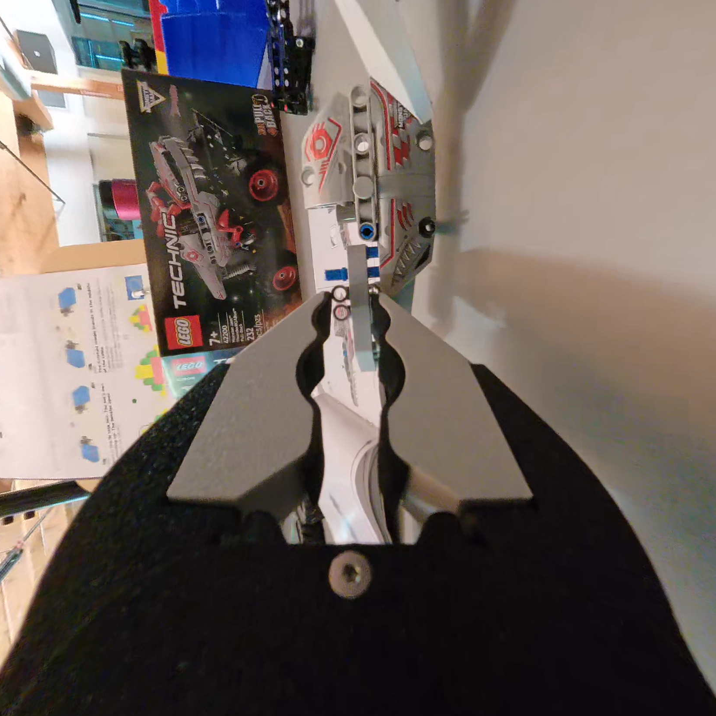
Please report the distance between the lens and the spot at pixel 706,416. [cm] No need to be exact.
Approximately 8 cm.
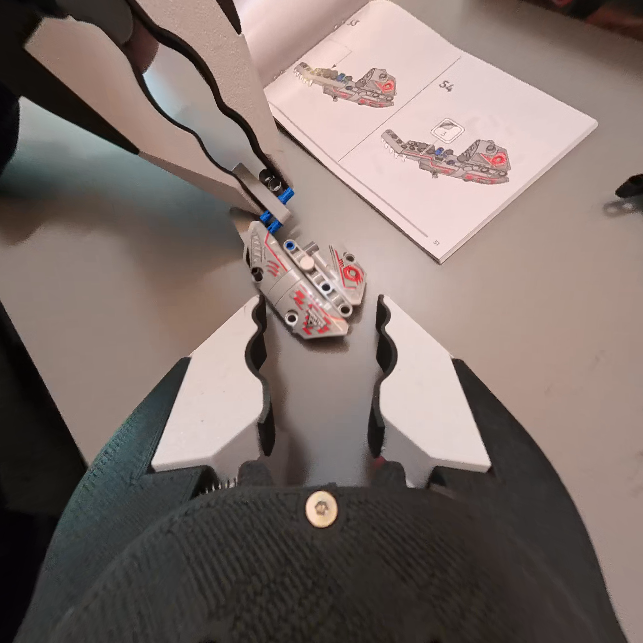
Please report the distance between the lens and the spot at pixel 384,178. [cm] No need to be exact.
Approximately 17 cm.
